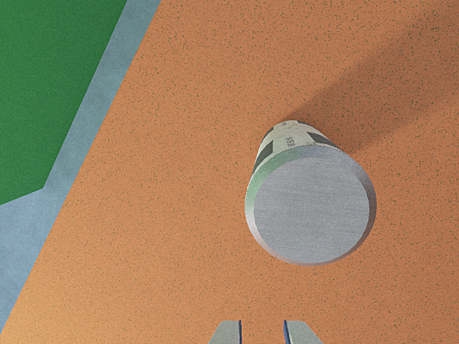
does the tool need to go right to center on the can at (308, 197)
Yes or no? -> yes
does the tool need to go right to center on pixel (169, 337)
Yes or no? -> no
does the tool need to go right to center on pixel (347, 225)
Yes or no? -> yes
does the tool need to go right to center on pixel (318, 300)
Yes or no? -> yes
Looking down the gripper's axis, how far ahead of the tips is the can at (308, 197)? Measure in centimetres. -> around 2.6 centimetres
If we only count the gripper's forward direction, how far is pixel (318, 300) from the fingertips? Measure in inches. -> around 5.7 inches
